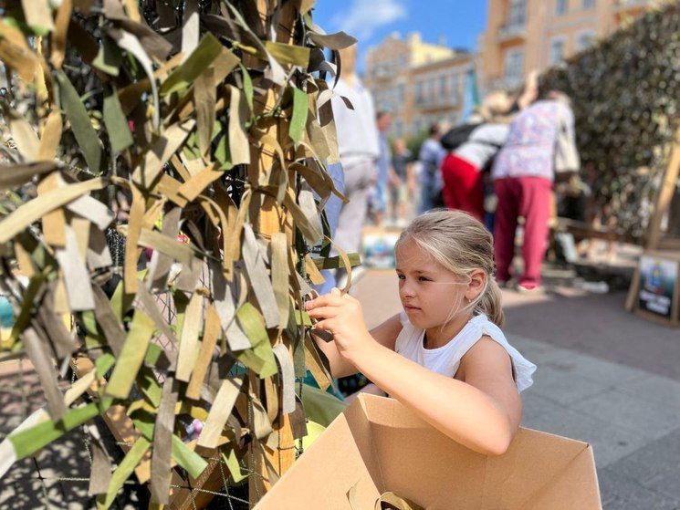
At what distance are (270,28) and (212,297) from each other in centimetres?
48

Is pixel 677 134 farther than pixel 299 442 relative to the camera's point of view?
Yes

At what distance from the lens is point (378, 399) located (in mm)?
1220

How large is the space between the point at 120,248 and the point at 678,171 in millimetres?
5208

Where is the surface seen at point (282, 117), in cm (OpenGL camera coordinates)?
(-11, 26, -104)

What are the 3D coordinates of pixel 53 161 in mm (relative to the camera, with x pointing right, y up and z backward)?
(-411, 135, -802)

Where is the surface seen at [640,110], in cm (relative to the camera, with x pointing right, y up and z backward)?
(288, 138, -537)

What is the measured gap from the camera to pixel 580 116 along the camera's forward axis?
6.37m

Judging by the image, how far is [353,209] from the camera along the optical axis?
4031mm

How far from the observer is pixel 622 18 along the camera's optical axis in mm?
5889

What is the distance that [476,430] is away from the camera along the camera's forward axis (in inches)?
42.5

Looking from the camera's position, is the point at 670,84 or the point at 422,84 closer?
the point at 670,84

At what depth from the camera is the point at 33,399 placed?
2.62m

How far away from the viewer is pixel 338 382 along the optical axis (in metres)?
2.22

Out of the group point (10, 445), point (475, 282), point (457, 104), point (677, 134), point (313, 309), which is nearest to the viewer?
point (10, 445)

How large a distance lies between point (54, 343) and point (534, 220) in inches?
180

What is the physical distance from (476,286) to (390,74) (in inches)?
2247

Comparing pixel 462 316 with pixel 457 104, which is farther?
pixel 457 104

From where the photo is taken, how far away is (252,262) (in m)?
0.96

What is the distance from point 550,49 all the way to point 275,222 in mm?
37529

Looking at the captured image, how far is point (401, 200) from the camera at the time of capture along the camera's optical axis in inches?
572

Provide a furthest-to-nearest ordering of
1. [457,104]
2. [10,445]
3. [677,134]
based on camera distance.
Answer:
1. [457,104]
2. [677,134]
3. [10,445]

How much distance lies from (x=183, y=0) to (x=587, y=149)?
6.00 m
